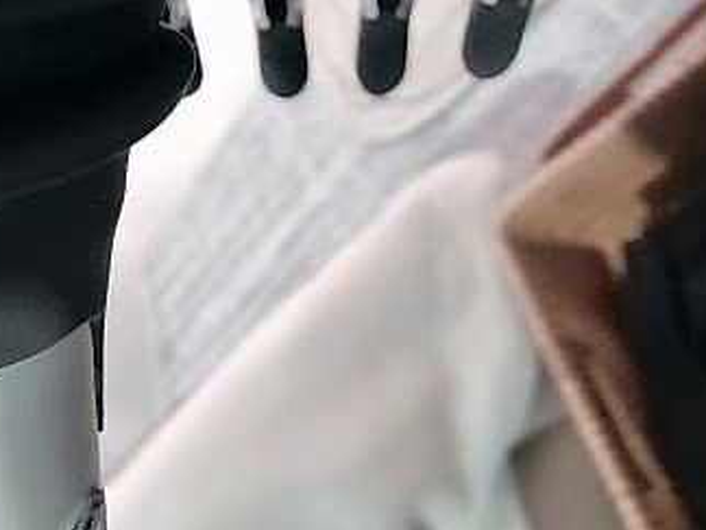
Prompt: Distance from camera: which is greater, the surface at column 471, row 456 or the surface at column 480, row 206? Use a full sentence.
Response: Checking the surface at column 471, row 456 against the surface at column 480, row 206, the farther from the camera turns out to be the surface at column 480, row 206.

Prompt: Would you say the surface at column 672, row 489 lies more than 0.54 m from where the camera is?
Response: No

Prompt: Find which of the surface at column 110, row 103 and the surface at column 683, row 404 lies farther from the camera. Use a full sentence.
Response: When the surface at column 110, row 103 and the surface at column 683, row 404 are compared by camera distance, the farther is the surface at column 683, row 404.

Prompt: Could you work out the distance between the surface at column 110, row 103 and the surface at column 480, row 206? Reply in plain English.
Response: Straight-line distance, the surface at column 110, row 103 to the surface at column 480, row 206: 0.434 m.

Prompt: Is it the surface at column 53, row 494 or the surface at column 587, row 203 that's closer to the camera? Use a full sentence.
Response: Between the surface at column 53, row 494 and the surface at column 587, row 203, the one that comes first in depth is the surface at column 53, row 494.

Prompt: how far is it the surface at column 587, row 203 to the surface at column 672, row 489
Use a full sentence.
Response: The real-world distance between the surface at column 587, row 203 and the surface at column 672, row 489 is approximately 0.172 m.

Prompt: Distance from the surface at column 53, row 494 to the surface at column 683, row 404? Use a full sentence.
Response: The 3D distance between the surface at column 683, row 404 and the surface at column 53, row 494 comes to 0.337 m.

